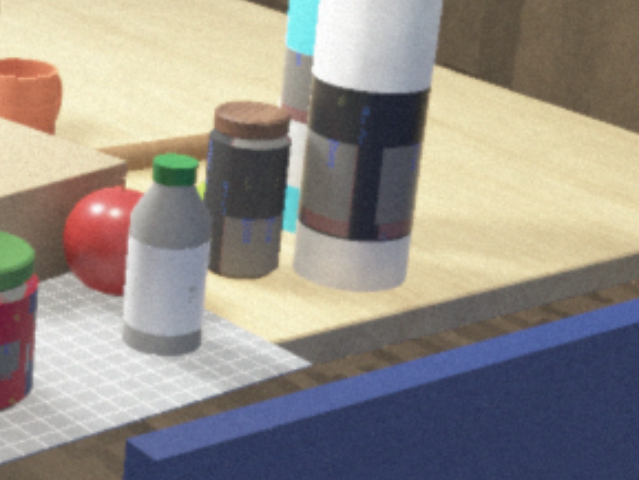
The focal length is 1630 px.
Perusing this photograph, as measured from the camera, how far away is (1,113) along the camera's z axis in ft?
4.56

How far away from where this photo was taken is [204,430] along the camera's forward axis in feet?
2.18

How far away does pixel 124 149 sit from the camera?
142.5 centimetres

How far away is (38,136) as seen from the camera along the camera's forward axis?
1.25 m

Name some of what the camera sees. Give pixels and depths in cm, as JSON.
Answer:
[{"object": "bottle", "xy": [370, 94], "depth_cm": 118.2}]

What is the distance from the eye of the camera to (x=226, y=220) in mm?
1211

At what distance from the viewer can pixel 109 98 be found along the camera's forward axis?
1.66 meters

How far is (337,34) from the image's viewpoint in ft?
3.87
